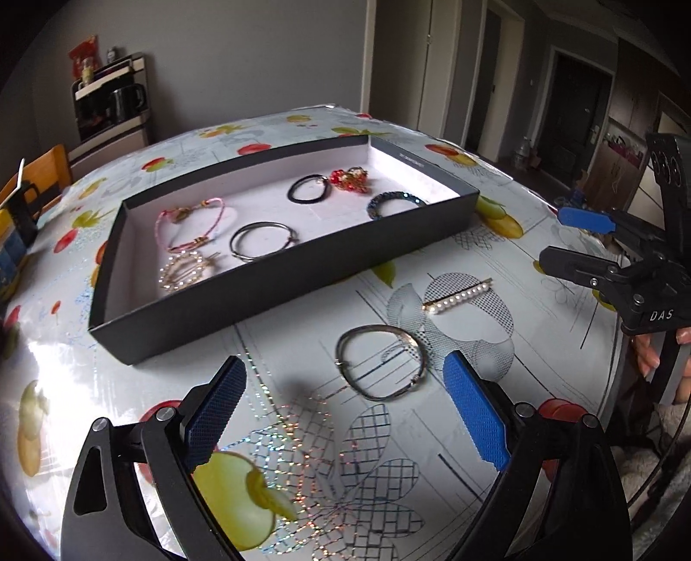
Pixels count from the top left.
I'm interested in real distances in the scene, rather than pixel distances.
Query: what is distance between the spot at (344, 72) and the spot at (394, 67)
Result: Just about 0.69 meters.
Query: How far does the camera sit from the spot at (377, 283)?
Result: It's roughly 0.18 meters from the lens.
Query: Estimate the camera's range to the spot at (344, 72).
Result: 1.25 meters.
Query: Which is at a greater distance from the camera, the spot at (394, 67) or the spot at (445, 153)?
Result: The spot at (394, 67) is deeper.
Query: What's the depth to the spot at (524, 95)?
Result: The spot at (524, 95) sits about 2.06 meters away.
